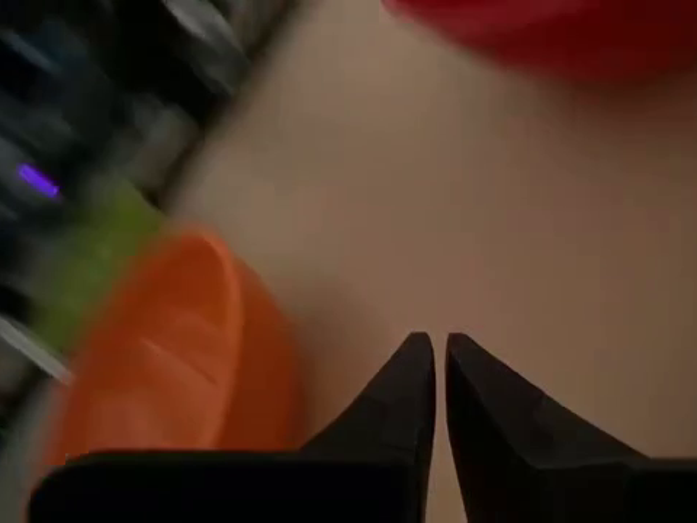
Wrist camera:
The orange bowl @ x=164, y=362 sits 0.426m from the camera.
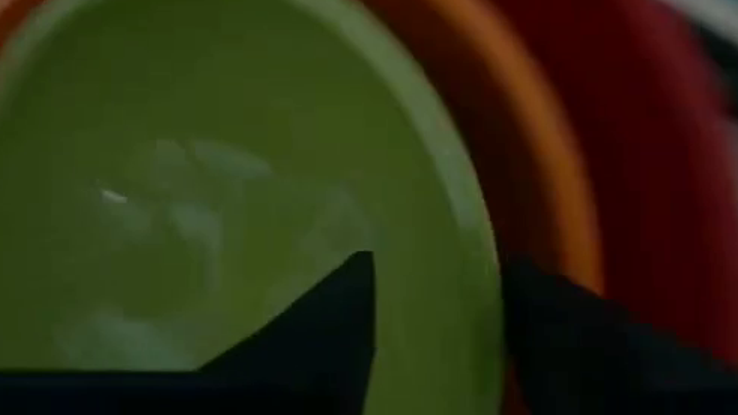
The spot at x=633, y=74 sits 0.098m from the camera.
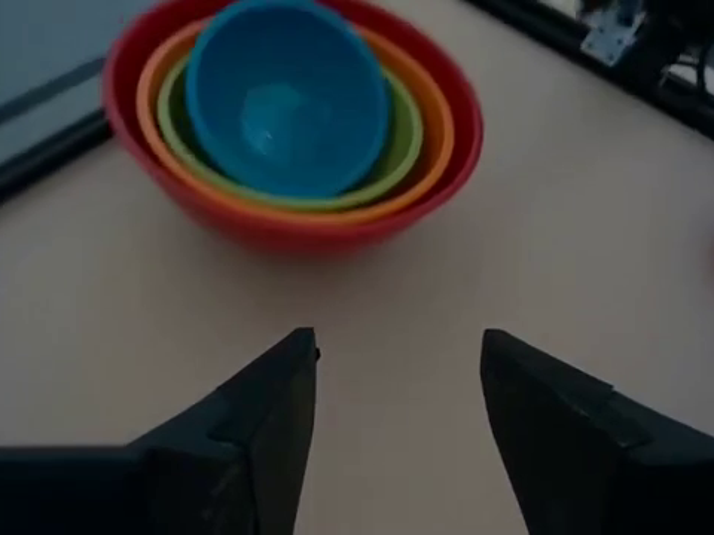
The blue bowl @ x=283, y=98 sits 0.407m from the camera.
